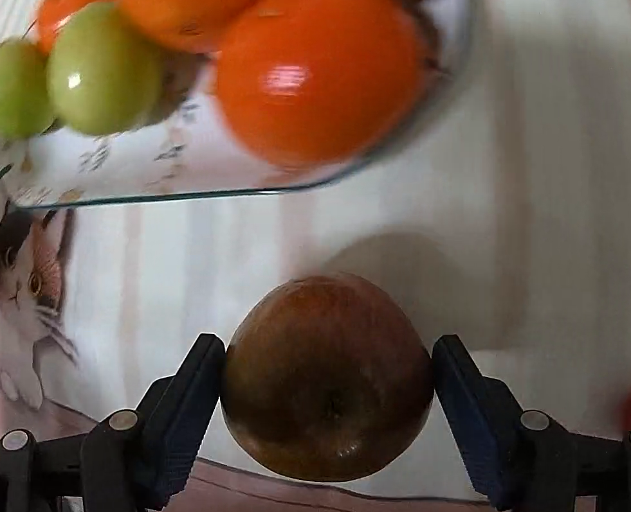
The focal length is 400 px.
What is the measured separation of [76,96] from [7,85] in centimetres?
7.3

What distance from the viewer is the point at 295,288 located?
0.107 metres

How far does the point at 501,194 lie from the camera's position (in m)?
0.134

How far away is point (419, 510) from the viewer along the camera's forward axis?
137 mm

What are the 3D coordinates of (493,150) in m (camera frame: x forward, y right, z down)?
(0.135, 0.066, -0.039)

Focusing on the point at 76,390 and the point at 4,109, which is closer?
the point at 4,109

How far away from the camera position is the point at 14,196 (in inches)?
6.96

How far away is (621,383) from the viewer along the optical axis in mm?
116

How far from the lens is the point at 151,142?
0.169 meters

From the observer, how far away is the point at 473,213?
0.137 metres

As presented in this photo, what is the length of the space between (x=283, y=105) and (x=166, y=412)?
7.8 centimetres

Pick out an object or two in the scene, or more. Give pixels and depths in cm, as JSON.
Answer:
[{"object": "apple", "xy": [327, 378], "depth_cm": 9.0}]

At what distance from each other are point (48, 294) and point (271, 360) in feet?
0.611

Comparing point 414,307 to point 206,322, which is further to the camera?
point 206,322

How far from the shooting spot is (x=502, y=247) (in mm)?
133

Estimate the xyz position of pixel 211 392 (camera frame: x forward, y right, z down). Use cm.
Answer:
(10.0, -2.8, 3.7)

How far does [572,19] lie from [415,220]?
11.8 centimetres

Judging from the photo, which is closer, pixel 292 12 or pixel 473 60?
pixel 292 12
